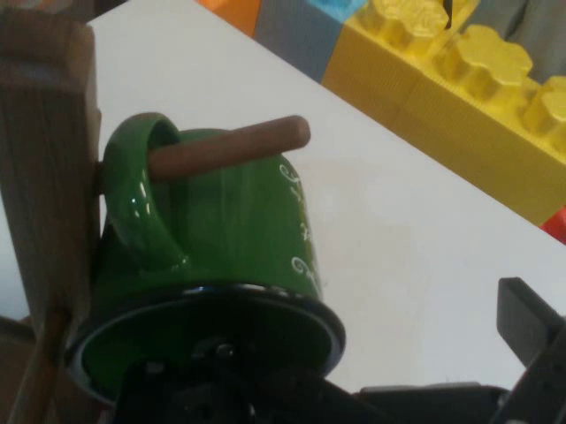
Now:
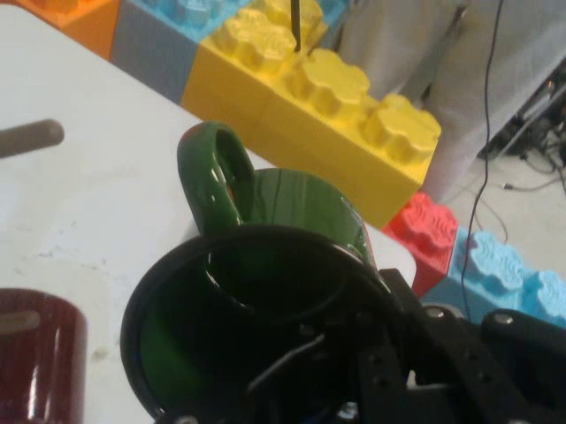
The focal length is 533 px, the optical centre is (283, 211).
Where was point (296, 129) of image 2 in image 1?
[444, 114]
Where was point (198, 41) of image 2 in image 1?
[343, 21]
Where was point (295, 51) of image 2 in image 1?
[446, 28]
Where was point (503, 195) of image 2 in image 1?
out of view
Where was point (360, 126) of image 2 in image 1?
[519, 112]
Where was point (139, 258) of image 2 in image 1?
hidden
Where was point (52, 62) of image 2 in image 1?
[208, 45]
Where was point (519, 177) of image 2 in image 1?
out of view
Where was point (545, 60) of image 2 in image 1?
out of view
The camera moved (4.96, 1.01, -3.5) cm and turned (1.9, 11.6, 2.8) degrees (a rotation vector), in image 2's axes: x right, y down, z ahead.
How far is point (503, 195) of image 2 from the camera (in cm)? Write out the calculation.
Match in image 1: out of view, so can't triangulate
Depth ≈ 202.8 cm
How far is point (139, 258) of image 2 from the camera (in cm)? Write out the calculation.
Match in image 1: hidden, so can't triangulate
Depth ≈ 50.6 cm
